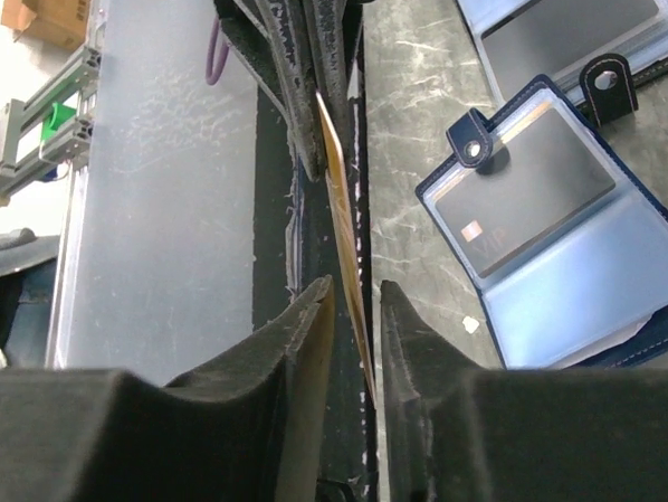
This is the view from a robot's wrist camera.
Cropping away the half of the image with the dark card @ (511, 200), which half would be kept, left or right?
Left

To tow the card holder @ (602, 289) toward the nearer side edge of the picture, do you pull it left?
No

